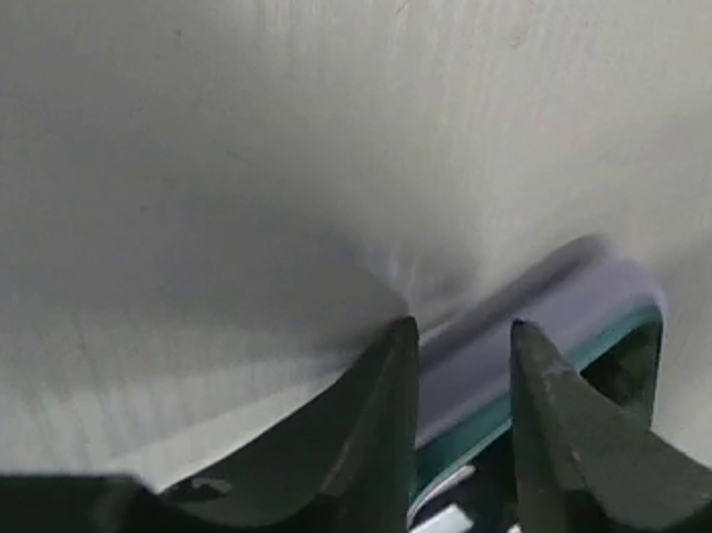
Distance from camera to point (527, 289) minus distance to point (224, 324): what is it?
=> Point (527, 289) sits 4.2 centimeters further back.
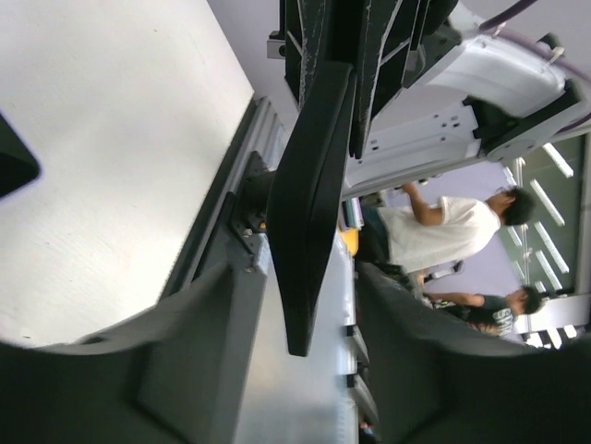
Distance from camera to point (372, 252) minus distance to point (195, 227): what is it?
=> Point (372, 252) sits 190.3 centimeters further back.
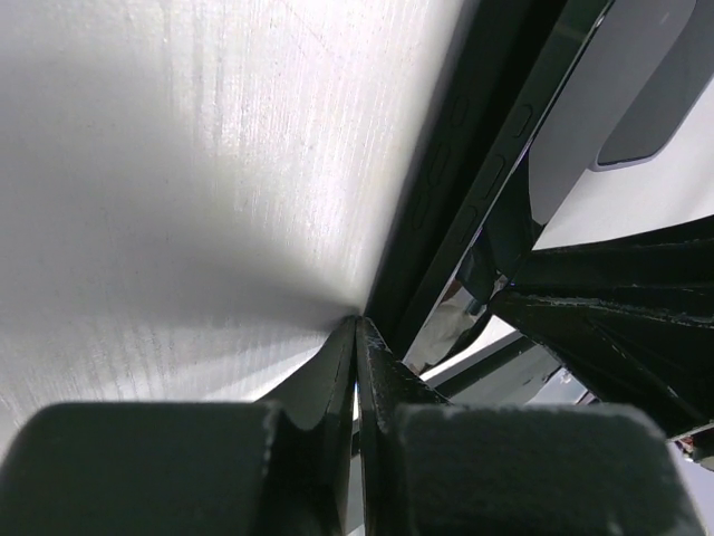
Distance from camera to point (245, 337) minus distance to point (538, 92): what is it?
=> Point (245, 337) sits 2.1 centimeters further back.
